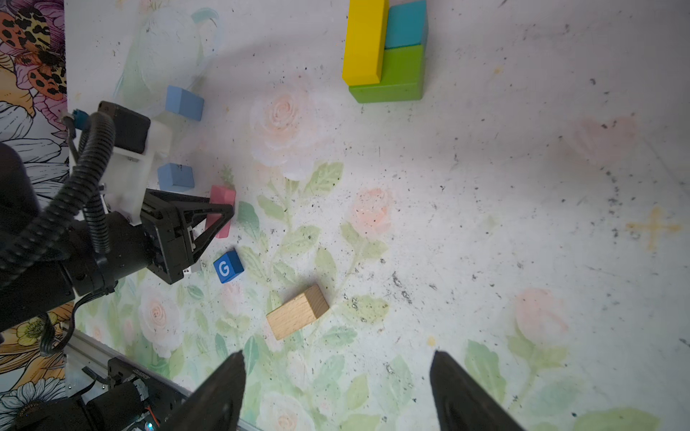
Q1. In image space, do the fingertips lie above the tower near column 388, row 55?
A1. no

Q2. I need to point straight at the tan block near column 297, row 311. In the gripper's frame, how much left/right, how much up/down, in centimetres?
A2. left by 4.0 centimetres; down by 9.8 centimetres

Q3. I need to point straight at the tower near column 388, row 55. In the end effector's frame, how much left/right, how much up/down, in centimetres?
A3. right by 4.4 centimetres; up by 11.6 centimetres

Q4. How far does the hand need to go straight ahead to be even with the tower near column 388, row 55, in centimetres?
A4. about 17.5 centimetres

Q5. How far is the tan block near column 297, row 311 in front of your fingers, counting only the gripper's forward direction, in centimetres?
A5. about 12.7 centimetres

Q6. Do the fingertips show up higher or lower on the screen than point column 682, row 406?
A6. higher

